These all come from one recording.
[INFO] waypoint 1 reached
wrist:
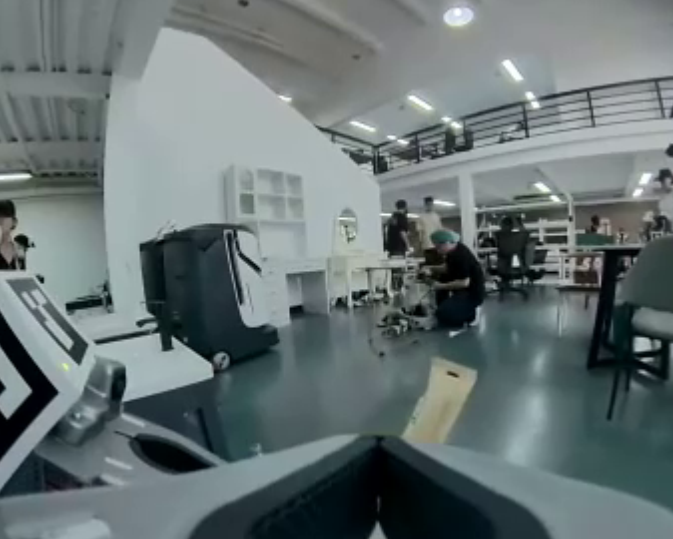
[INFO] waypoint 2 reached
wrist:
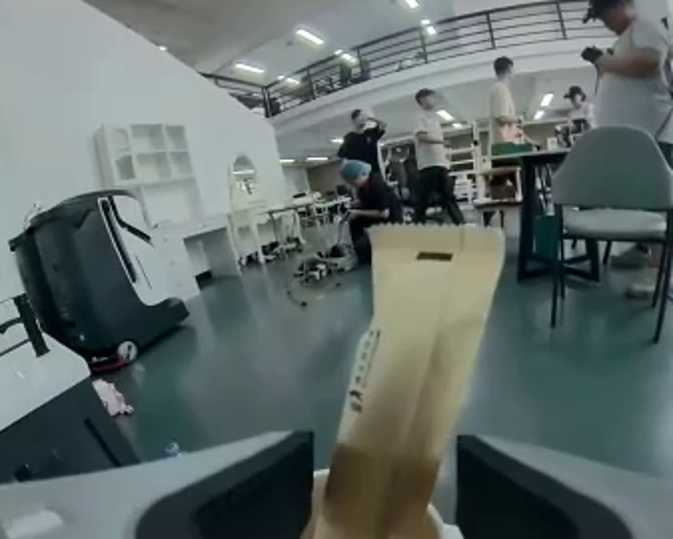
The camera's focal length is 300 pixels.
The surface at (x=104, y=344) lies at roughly 1.63 meters from the camera.
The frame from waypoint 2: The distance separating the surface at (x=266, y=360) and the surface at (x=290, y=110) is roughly 6.29 meters.
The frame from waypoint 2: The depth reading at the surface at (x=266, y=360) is 1.44 meters.
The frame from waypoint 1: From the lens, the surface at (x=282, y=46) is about 6.26 meters away.
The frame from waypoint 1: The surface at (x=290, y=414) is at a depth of 1.44 meters.
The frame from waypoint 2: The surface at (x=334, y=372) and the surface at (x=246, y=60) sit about 8.98 meters from each other.
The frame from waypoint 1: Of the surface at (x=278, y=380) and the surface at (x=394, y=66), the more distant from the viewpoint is the surface at (x=394, y=66).
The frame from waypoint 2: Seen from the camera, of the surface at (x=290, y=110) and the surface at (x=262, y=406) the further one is the surface at (x=290, y=110).
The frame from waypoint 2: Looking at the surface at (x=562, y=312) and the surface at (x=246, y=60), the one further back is the surface at (x=246, y=60).
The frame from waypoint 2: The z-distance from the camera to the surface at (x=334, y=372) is 1.20 meters.
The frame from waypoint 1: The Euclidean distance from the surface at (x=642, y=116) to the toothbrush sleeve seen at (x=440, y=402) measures 6.49 meters.
